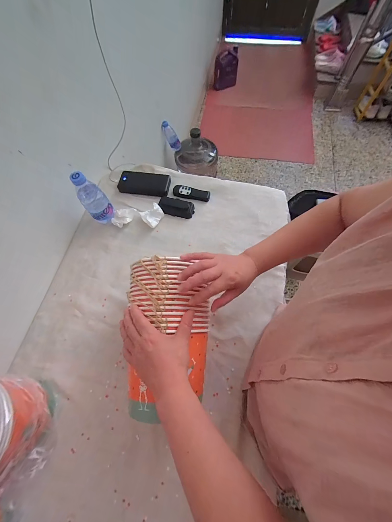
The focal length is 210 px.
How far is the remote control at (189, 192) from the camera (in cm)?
65.0
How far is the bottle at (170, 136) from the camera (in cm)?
120.8
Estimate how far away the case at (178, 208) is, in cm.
62.3
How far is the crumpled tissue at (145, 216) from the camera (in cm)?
60.8
